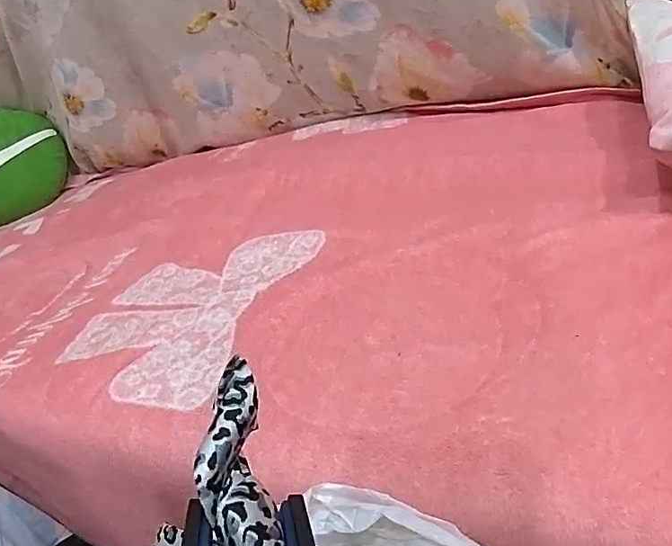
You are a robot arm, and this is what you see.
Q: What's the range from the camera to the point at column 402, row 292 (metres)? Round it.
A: approx. 0.47 m
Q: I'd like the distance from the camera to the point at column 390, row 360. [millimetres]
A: approx. 402 mm
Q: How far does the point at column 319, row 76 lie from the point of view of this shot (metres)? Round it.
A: approx. 0.90 m
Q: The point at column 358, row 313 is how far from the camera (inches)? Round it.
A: approx. 18 in
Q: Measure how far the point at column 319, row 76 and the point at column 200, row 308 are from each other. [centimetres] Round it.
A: approx. 53 cm
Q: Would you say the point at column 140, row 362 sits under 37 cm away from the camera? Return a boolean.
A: false
